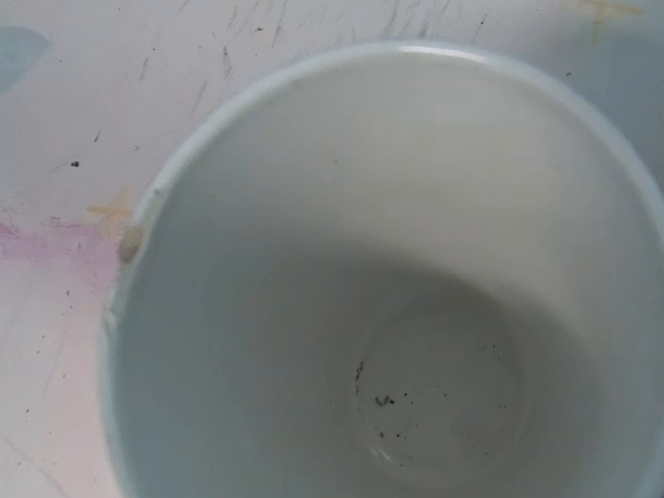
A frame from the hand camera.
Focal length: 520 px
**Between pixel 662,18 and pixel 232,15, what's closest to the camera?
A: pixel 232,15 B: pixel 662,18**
B

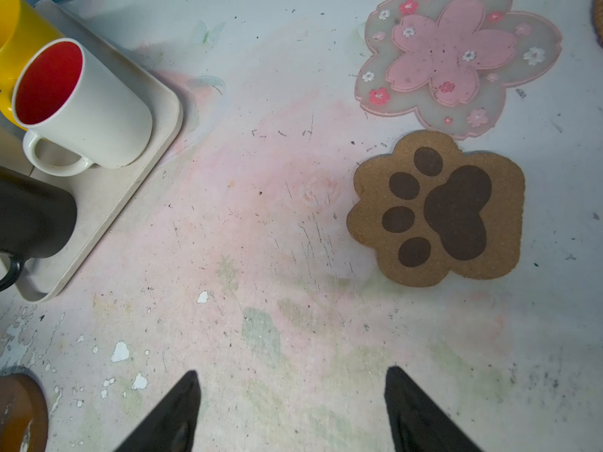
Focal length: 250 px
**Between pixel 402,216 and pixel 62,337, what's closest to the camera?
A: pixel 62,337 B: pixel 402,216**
B

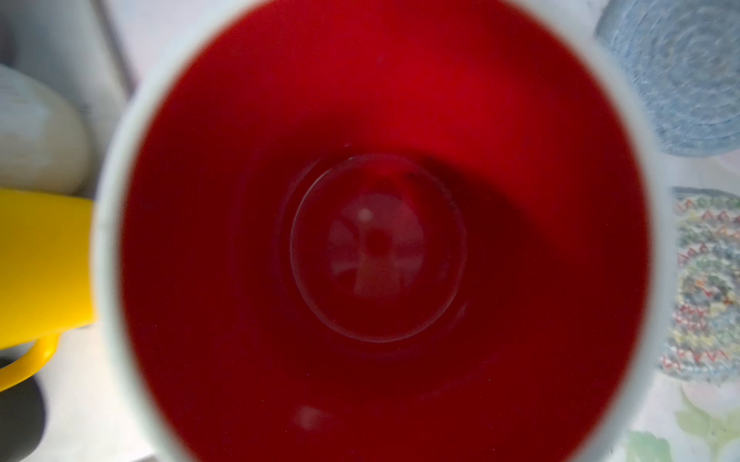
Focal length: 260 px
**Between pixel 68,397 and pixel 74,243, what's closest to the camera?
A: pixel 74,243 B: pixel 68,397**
A

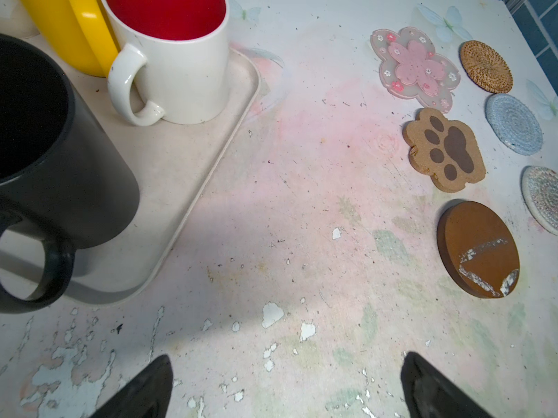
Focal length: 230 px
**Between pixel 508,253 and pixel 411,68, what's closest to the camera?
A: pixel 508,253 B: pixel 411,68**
A

